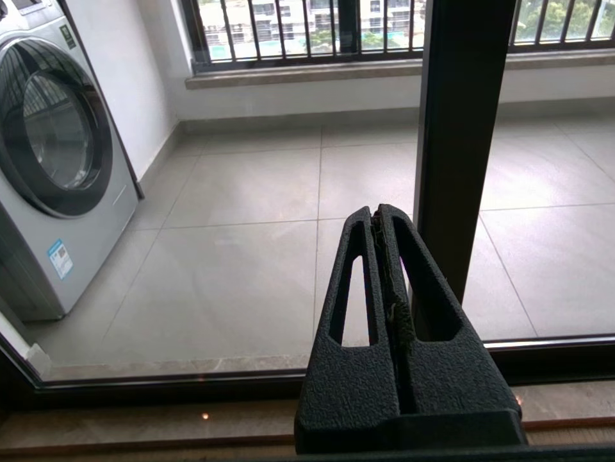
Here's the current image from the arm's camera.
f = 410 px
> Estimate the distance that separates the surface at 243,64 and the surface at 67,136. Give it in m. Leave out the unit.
1.21
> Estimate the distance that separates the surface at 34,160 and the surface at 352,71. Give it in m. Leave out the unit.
1.48
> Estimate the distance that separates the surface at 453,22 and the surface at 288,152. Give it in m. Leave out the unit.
1.47
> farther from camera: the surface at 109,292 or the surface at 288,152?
surface at 288,152
